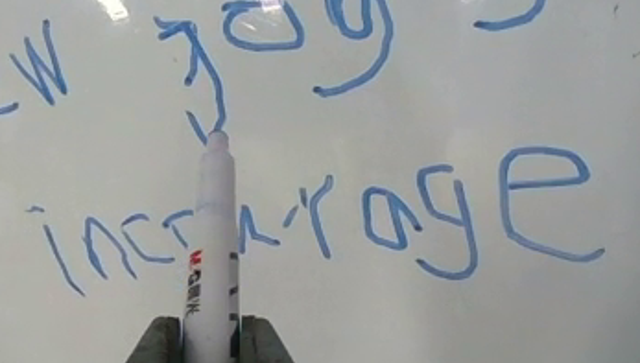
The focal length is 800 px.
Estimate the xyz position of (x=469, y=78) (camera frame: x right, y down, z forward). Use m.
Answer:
(0.049, -0.034, 0.281)

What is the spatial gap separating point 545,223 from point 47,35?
0.678ft

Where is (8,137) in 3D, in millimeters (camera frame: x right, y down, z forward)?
(-141, -20, 348)

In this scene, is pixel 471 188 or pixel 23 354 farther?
pixel 23 354

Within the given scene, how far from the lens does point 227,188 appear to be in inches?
6.09

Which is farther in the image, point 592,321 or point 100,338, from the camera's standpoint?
point 100,338

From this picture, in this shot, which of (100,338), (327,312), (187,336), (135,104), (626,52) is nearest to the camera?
(187,336)

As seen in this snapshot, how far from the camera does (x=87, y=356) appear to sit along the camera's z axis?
40.0 centimetres

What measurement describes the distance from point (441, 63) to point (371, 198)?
60 millimetres

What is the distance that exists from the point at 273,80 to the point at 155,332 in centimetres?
18.7

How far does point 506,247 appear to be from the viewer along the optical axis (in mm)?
307

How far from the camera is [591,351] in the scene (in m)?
0.32

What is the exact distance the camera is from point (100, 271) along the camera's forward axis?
36.9 centimetres

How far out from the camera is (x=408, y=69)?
284mm

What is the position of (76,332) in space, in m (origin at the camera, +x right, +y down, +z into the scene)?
(-0.125, 0.078, 0.394)

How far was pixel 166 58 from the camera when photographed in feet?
1.01

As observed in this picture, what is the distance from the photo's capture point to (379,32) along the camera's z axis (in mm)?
280

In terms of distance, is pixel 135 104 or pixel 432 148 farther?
pixel 135 104

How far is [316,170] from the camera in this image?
1.024 ft

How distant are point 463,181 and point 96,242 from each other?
0.555 feet

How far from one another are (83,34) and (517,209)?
17.9 cm

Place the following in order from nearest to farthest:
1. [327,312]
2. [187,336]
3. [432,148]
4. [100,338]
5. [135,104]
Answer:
[187,336] < [432,148] < [135,104] < [327,312] < [100,338]

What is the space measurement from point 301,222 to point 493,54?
10.0 cm
